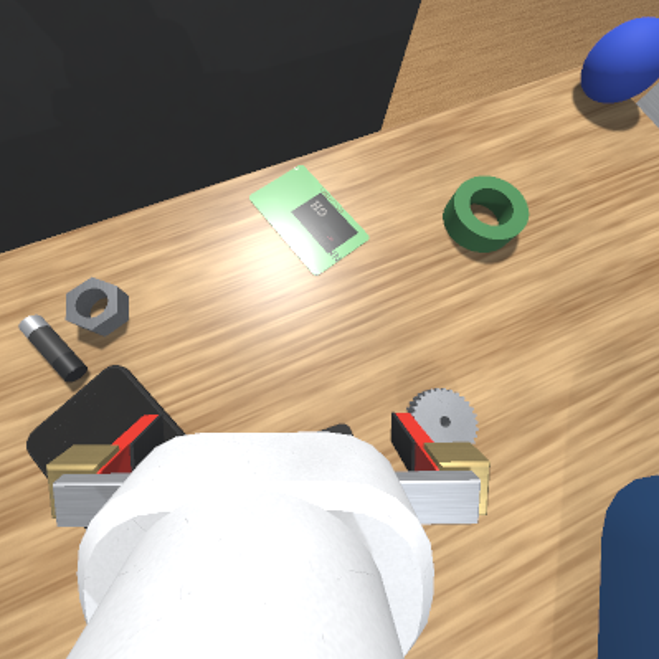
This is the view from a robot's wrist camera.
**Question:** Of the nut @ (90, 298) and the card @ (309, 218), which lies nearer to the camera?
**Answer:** the nut

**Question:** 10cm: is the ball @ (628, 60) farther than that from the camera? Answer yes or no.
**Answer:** yes

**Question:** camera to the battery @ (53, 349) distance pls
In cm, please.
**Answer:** 19.3cm

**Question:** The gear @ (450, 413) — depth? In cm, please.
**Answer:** 21.6cm

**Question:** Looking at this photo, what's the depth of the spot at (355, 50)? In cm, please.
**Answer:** 51.6cm

